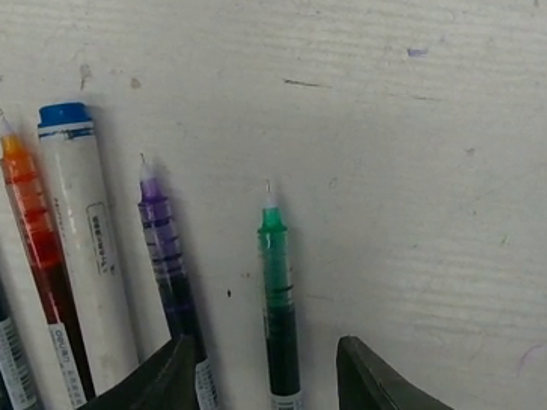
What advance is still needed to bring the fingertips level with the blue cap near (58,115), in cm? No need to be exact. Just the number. 5
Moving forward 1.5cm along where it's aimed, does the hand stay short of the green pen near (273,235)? Yes
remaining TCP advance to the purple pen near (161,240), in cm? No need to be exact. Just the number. 3
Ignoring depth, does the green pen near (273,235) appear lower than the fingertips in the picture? No
